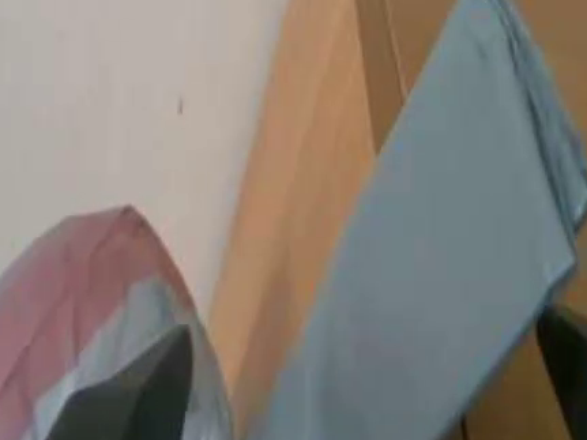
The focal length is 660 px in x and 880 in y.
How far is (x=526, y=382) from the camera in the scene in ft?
0.466

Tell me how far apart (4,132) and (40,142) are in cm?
2.2

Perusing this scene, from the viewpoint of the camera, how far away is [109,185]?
17.87 inches

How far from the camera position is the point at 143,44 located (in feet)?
1.335

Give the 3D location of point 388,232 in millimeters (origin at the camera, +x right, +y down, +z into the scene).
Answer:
(21, 2, 143)

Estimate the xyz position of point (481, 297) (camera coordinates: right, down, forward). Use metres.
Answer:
(0.031, 0.010, 0.108)

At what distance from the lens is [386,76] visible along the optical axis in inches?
8.43

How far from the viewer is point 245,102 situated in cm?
42.5

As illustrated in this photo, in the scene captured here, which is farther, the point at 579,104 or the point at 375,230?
the point at 579,104

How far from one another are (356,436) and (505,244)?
49 mm

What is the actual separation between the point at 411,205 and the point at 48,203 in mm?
375

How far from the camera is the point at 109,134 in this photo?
0.435m

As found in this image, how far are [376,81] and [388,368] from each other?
0.096 meters

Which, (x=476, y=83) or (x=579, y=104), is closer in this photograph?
(x=476, y=83)

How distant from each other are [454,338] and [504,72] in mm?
36

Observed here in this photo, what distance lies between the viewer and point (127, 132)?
1.428 feet

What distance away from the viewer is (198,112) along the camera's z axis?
0.428 m

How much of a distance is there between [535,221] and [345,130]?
0.122 metres

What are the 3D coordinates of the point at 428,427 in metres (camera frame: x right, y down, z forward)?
(0.024, 0.027, 0.113)

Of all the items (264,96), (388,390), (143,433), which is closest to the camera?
(143,433)

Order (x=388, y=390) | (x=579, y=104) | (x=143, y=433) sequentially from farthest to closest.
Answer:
(x=579, y=104), (x=388, y=390), (x=143, y=433)

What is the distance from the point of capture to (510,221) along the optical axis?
106mm

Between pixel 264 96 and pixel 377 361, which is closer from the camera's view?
pixel 377 361
